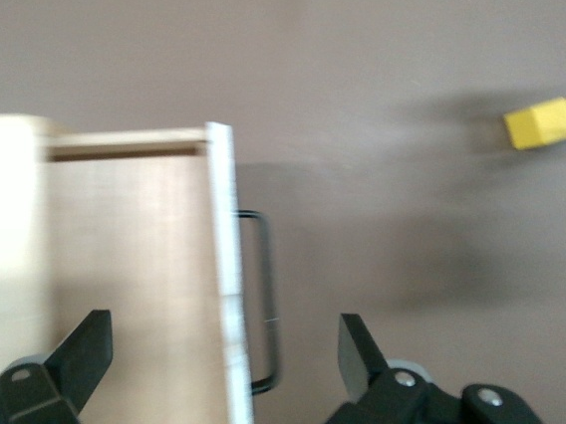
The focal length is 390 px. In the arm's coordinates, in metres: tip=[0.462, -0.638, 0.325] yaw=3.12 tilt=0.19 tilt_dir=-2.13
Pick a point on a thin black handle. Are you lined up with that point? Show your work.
Thin black handle: pixel (268, 383)
Going straight down, the gripper lands at: (221, 288)
Offset right in the picture ≈ 0.060 m
Offset up in the picture ≈ -0.159 m
Picture right, in the arm's axes = (cos(yaw), sin(yaw)) = (cos(3.12), sin(3.12)) = (-1.000, 0.022)
Picture up, in the arm's axes = (-sin(yaw), cos(yaw)) = (-0.022, -1.000)
Move = offset right × picture right + offset up × picture up = 0.060 × (-1.000, 0.022) + (-0.159) × (-0.022, -1.000) = (-0.057, 0.160) m
Goal = tip + move = (0.462, -0.638) + (-0.057, 0.160) = (0.405, -0.478) m
Distance to move = √((-0.057)² + 0.160²) = 0.170 m
Lined up (within 0.02 m)? 0.170 ≥ 0.02, so no
